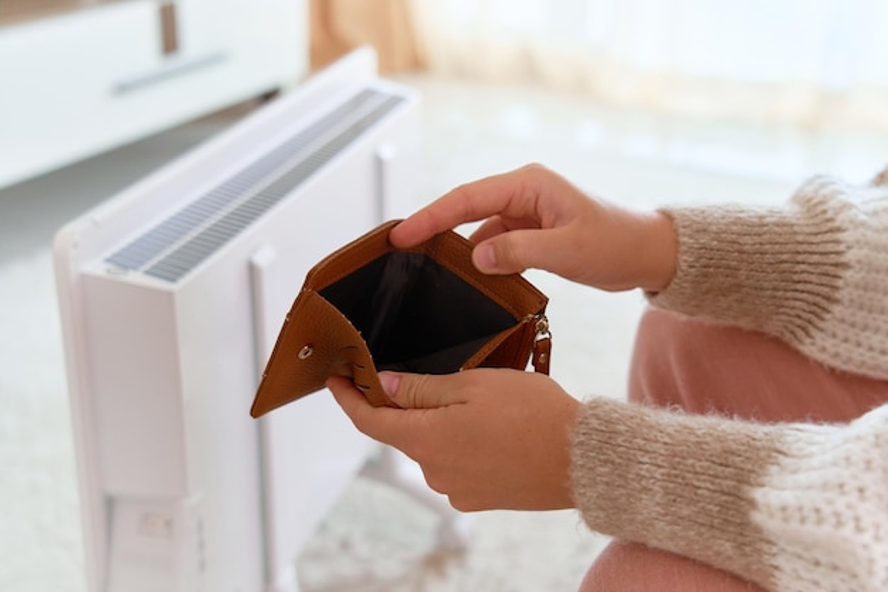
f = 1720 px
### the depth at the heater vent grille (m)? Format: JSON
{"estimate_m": 1.83}

